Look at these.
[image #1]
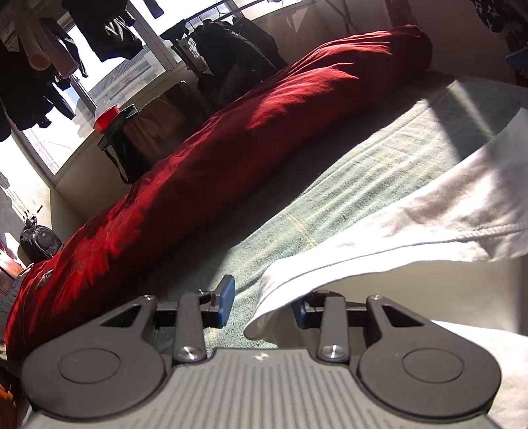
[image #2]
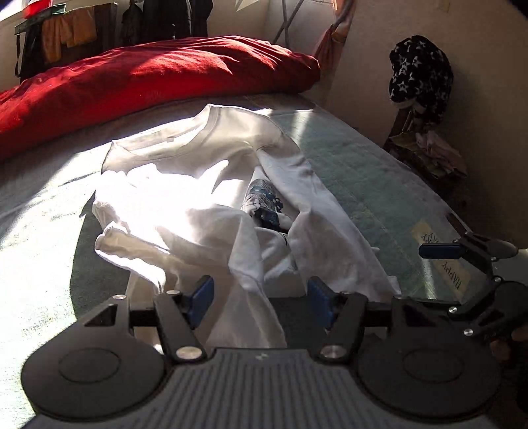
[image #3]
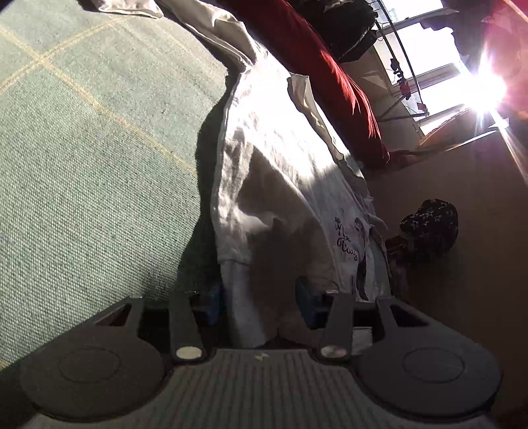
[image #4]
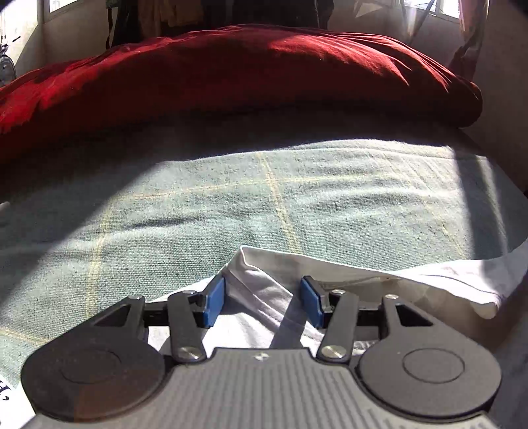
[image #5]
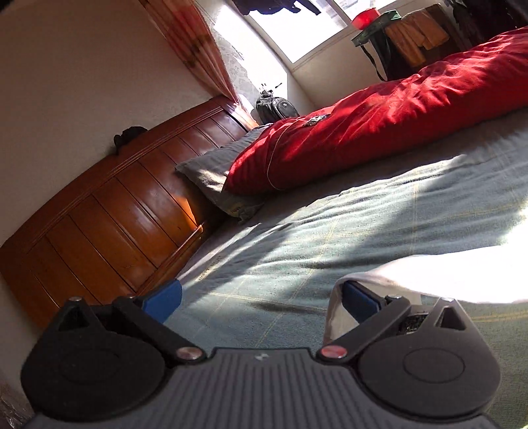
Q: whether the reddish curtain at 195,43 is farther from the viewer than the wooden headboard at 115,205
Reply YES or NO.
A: YES
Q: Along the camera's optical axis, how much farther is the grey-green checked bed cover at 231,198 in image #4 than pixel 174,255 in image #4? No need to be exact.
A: 0.04 meters
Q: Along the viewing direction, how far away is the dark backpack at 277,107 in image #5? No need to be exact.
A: 1.56 meters
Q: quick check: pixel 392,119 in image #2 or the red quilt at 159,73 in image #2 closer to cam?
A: the red quilt at 159,73 in image #2
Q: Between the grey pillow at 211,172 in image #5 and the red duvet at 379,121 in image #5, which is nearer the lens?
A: the red duvet
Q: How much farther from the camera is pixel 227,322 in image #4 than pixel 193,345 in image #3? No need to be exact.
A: 0.07 meters
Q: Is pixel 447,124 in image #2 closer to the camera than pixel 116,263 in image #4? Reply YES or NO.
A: NO
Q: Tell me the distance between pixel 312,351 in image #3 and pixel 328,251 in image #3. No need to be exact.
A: 0.13 meters
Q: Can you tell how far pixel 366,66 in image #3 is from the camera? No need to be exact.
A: 2.14 meters
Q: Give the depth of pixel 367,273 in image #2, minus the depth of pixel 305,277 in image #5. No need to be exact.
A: -0.15 meters
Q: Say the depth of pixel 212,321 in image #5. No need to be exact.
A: 0.42 meters
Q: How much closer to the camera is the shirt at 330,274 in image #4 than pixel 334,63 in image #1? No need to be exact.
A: 0.35 meters
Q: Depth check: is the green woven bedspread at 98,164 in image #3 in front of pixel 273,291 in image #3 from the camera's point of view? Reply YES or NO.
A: YES
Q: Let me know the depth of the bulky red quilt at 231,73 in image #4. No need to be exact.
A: 0.29 meters
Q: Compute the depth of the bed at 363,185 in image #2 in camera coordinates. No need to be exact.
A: 0.45 meters
